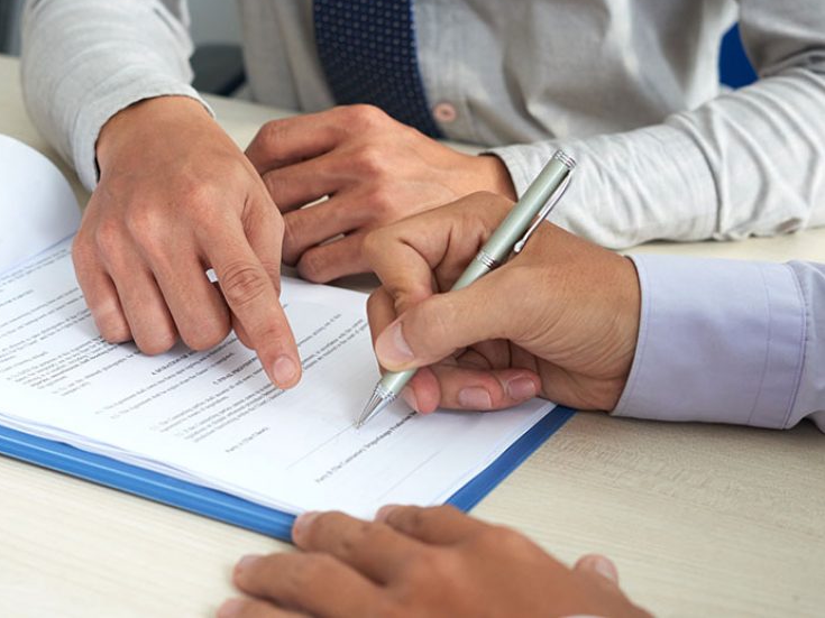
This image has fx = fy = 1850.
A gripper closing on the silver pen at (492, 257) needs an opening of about 0.4 inches.
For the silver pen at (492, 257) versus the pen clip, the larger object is the silver pen.
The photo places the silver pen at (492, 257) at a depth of 27.2 inches.
